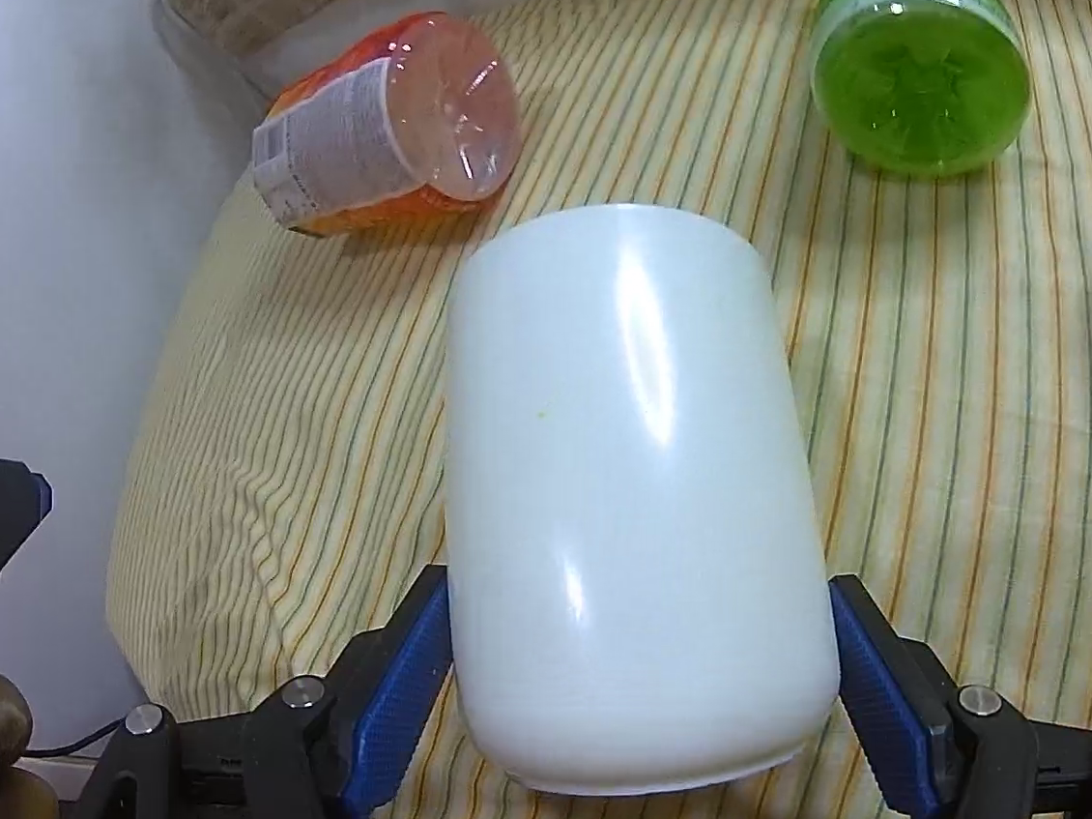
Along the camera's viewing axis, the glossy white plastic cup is 0.077 metres out.
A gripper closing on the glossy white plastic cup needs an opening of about 0.062 metres.
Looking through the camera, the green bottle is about 0.119 metres away.
